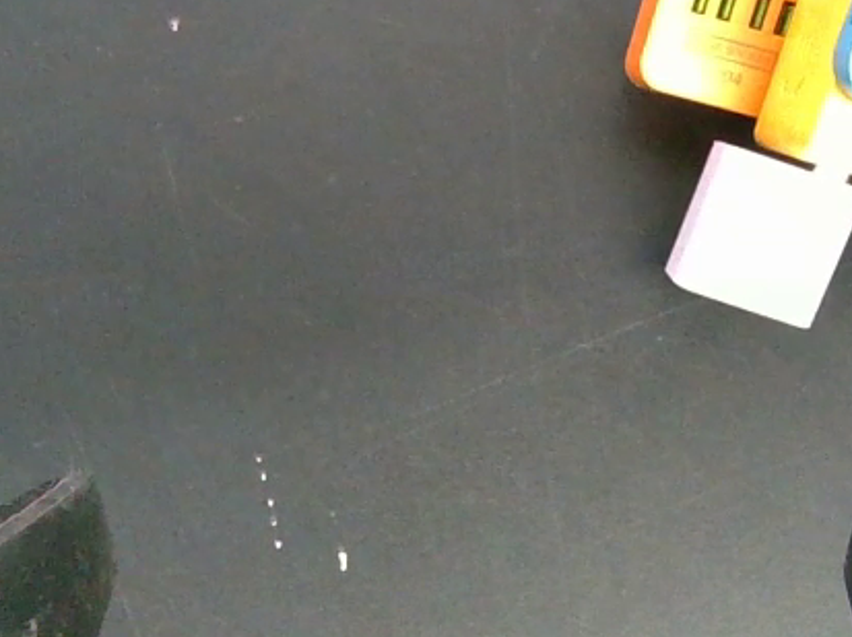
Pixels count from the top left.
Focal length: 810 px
1. If this photo were rotated 180 degrees, would the white plug end up left of centre?
yes
2. If air were blown at the white plug from the outside inward toward the photo's middle, which way would the white plug be pushed, left or right?
left
3. Turned upside down, would this picture show the yellow adapter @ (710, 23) on the gripper's right?
no
4. Which of right or left would make the claim 'the yellow adapter isn't on the gripper's ___' the truth, judging by the camera view?
left
